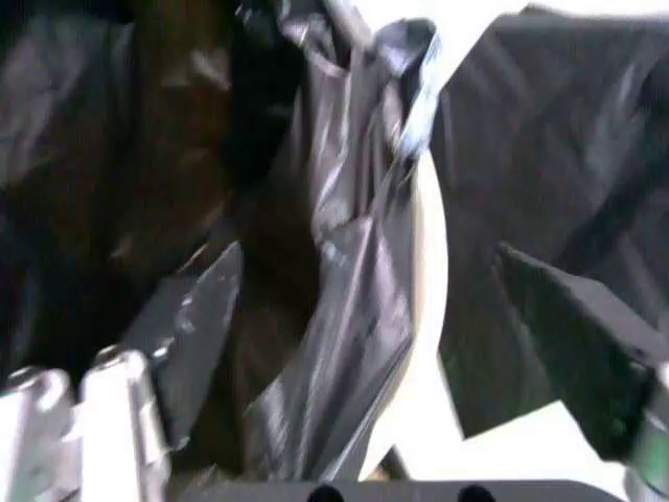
Q1. Where along the depth axis is the spot at pixel (620, 254), counting from the camera? A rough figure will do.
A1. Around 33 cm

Q2. Tell me how far into the scene the spot at pixel (563, 129) sits, measured from the camera. A rough figure will do.
A2. Around 34 cm

Q3. Work out how far the spot at pixel (608, 238) is from the spot at pixel (645, 122). A rough figure will do.
A3. Around 8 cm

